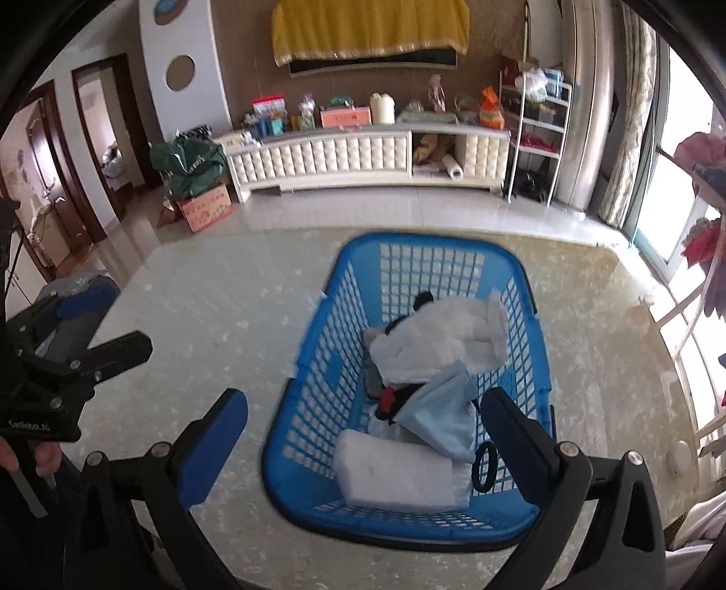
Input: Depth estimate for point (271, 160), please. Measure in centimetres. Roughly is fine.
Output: ~141 centimetres
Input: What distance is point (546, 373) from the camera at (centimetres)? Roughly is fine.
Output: ~16 centimetres
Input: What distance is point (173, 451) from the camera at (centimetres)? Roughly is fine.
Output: ~6 centimetres
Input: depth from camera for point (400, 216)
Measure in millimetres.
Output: ~1337 millimetres
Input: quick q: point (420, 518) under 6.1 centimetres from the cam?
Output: no
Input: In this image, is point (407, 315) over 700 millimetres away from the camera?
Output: no
